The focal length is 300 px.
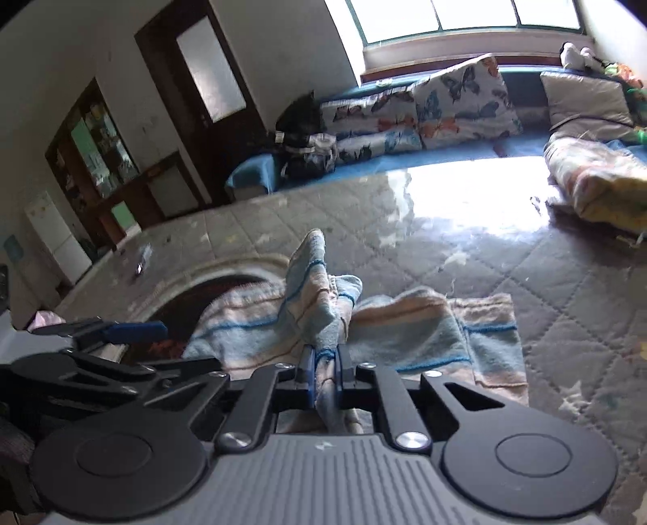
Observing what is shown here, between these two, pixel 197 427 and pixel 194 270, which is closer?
pixel 197 427

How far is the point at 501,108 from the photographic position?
48.49 inches

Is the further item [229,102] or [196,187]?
[196,187]

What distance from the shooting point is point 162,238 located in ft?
1.97

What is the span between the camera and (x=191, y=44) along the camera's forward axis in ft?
6.21

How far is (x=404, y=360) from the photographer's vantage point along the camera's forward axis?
16.5 cm

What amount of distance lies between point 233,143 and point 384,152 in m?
1.56

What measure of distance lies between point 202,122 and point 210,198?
777 mm

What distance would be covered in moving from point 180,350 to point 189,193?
9.446ft

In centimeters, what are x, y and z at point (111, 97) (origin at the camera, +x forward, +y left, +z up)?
(211.7, 224.6, 192.5)

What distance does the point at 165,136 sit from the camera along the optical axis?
2.34 meters

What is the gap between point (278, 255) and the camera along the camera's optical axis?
0.35m

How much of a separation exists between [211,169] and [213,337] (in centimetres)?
284.4

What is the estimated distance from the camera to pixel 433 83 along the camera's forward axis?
1332 millimetres

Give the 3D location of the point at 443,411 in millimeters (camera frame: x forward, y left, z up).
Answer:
(68, -31, -34)

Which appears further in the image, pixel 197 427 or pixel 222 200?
pixel 222 200

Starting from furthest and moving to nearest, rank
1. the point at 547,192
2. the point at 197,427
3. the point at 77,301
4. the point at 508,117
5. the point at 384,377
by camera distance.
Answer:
the point at 508,117, the point at 77,301, the point at 547,192, the point at 384,377, the point at 197,427

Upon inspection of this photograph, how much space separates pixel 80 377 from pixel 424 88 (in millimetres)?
1821

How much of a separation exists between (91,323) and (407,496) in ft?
0.83

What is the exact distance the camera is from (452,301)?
0.660 feet

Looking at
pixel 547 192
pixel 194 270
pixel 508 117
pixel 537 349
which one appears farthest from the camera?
pixel 508 117

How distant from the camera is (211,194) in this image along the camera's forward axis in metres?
2.69

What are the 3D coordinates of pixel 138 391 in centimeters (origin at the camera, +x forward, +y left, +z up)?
(10.3, 7.9, -4.8)
